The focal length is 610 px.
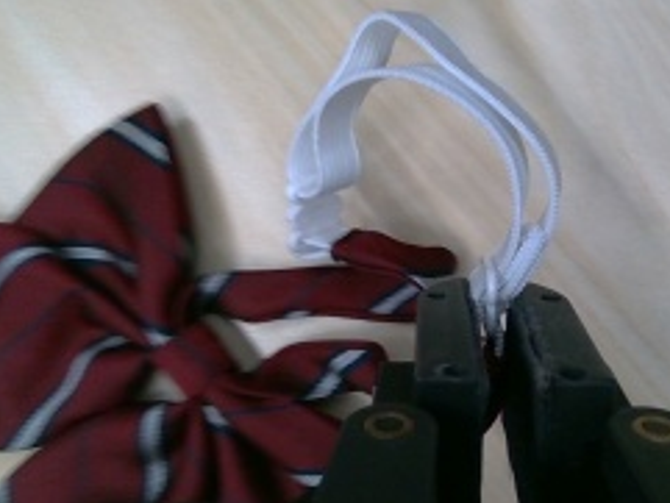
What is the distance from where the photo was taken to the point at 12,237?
17.7 centimetres

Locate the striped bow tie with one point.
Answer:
(76, 354)

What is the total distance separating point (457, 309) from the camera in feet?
0.308

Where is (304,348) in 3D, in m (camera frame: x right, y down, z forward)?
(-0.007, 0.025, 0.159)

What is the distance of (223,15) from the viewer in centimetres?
17.5

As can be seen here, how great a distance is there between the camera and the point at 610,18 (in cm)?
15.1

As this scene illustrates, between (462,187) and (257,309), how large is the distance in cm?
6.3

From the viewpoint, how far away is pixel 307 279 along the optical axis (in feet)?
0.525

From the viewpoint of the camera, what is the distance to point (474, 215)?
0.156 metres

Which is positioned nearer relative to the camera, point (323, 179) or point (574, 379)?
point (574, 379)

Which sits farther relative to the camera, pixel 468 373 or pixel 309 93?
pixel 309 93

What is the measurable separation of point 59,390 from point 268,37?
0.109 m

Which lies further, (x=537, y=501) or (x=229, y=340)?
(x=229, y=340)

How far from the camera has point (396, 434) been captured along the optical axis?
7.0 cm

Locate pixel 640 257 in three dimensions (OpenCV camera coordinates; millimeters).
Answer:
(79, 1, 146)

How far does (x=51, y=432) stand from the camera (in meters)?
0.168

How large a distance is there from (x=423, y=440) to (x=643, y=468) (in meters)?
0.024

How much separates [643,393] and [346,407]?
0.255ft
